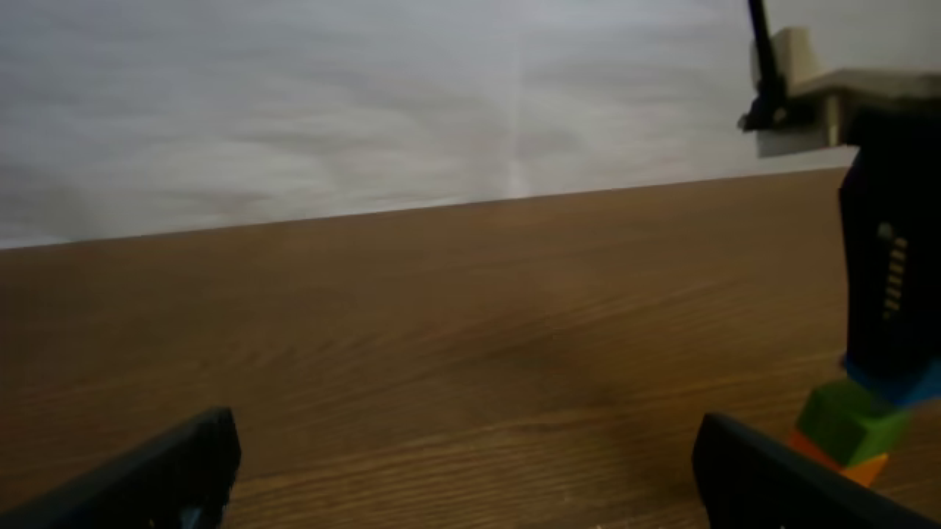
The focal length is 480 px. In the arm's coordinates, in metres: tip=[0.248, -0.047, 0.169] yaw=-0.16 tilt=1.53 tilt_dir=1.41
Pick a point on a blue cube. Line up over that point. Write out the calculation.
Blue cube: at (900, 387)
Going straight down, the gripper lands: below the image
Offset right in the image ≈ 0.174 m
Offset up in the image ≈ 0.080 m
Image right, in the arm's axes = (cos(yaw), sin(yaw)) = (cos(-0.16), sin(-0.16)) = (0.987, -0.159)
Image up, in the arm's axes = (-sin(yaw), cos(yaw)) = (0.159, 0.987)
Move = offset right × image right + offset up × image up = 0.174 × (0.987, -0.159) + 0.080 × (0.159, 0.987) = (0.184, 0.051) m
Target = tip + move = (0.248, -0.047) + (0.184, 0.051) = (0.432, 0.004) m
Distance to move = √(0.184² + 0.051²) = 0.191 m
Lined up before moving (within 0.02 m)? 0.191 ≥ 0.02, so no
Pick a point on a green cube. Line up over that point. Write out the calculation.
Green cube: at (857, 420)
Going straight down, the gripper lands: below the image
Offset right in the image ≈ 0.180 m
Offset up in the image ≈ 0.093 m
Image right, in the arm's axes = (cos(yaw), sin(yaw)) = (cos(-0.16), sin(-0.16)) = (0.987, -0.159)
Image up, in the arm's axes = (-sin(yaw), cos(yaw)) = (0.159, 0.987)
Move = offset right × image right + offset up × image up = 0.180 × (0.987, -0.159) + 0.093 × (0.159, 0.987) = (0.192, 0.063) m
Target = tip + move = (0.248, -0.047) + (0.192, 0.063) = (0.440, 0.016) m
Distance to move = √(0.192² + 0.063²) = 0.202 m
Lined up before moving (within 0.02 m)? 0.202 ≥ 0.02, so no
